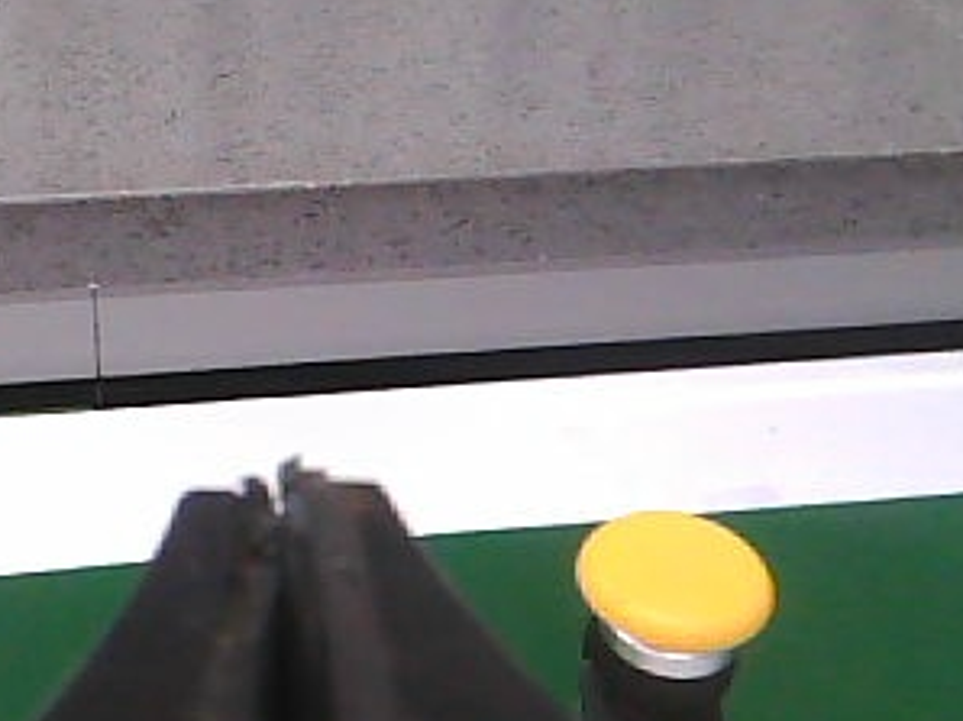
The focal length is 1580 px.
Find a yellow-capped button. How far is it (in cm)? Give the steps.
Position in the image: (673, 580)
Edges: (580, 581), (773, 581)
Apparent size = 773 - 580 = 193 px
True size ≈ 4.0 cm
Depth = focal length × true size / apparent size = 1580 × 4.0 / 193 = 32.7 cm
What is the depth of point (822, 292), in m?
0.62
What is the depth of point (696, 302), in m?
0.62
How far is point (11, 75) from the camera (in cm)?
65.0
